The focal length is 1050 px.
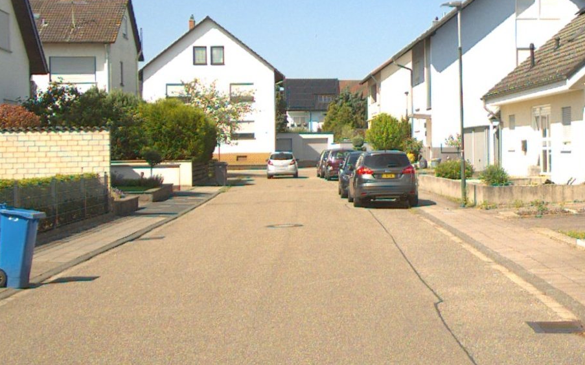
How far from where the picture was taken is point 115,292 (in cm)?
1190

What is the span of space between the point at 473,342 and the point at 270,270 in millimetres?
5440

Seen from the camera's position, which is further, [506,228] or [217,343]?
[506,228]

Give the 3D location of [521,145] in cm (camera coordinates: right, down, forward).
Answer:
(820, -125, 3699)

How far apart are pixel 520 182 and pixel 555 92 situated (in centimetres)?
281

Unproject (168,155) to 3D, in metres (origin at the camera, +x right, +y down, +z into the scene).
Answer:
(-5.52, -1.17, 47.93)

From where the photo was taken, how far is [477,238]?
57.9 feet

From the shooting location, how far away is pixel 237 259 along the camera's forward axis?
1510 cm

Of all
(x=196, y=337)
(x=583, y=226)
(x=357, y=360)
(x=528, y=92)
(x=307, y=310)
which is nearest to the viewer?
(x=357, y=360)

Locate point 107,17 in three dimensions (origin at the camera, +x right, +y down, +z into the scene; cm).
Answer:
(-1049, -896, 6092)

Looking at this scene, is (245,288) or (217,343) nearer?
(217,343)

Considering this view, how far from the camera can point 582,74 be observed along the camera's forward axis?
28247 mm

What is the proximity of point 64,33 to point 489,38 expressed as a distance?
23276 mm

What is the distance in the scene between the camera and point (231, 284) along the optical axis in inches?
484

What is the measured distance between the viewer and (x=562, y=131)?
31.3 m

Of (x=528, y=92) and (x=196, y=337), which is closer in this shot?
(x=196, y=337)

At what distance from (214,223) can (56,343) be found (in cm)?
1432

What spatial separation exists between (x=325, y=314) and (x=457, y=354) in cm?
227

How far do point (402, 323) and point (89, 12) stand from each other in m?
54.8

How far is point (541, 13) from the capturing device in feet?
182

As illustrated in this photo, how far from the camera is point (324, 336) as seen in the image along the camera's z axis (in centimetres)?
866

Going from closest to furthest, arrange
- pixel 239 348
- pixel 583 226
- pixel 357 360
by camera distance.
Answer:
pixel 357 360
pixel 239 348
pixel 583 226

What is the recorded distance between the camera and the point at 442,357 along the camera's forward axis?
7.80 metres
